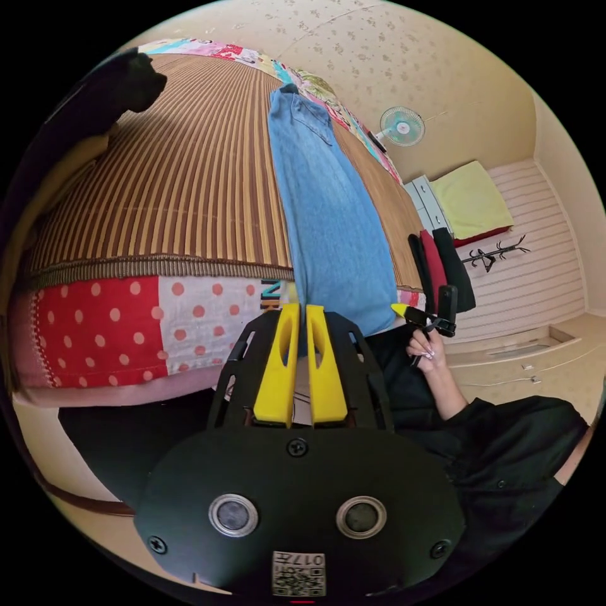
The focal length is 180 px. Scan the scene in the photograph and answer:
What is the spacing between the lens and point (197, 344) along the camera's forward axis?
153mm

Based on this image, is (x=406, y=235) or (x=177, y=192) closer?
(x=177, y=192)

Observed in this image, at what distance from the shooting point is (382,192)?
67.9 centimetres

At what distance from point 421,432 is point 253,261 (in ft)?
2.072

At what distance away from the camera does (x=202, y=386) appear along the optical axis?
0.593 ft

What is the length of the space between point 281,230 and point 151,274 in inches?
6.46

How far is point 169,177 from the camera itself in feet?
0.411

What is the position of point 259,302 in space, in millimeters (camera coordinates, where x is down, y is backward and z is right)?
(-8, -196, -51)

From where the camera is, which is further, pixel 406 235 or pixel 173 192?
pixel 406 235

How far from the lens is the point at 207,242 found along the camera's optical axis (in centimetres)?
15.3

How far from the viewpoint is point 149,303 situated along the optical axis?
0.116 meters

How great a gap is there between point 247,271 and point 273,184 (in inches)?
6.34

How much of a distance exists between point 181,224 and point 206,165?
10.1 centimetres

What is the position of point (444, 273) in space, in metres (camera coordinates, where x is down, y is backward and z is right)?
(-0.184, -0.733, 0.711)

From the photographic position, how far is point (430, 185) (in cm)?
179.5

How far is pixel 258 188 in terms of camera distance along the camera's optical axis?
0.683 ft

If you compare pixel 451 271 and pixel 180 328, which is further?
pixel 451 271

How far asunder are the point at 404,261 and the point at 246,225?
0.632m

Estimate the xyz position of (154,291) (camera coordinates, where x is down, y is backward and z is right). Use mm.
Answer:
(-15, -118, -127)

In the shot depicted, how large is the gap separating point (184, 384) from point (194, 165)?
25.5 cm

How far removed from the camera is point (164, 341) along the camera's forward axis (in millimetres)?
128
